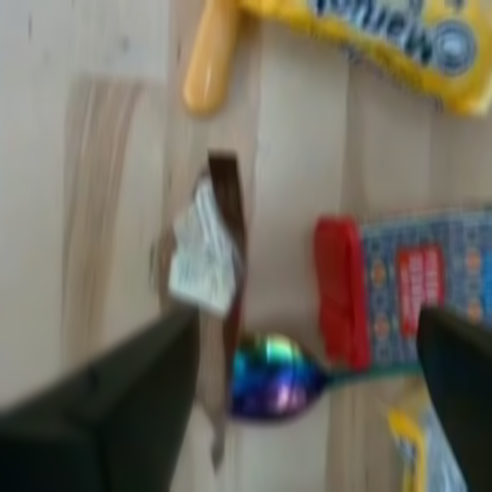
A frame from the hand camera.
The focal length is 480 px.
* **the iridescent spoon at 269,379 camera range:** 22cm.
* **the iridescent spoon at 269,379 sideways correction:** Left: 1cm.
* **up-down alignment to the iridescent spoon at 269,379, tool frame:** Down: 8cm.
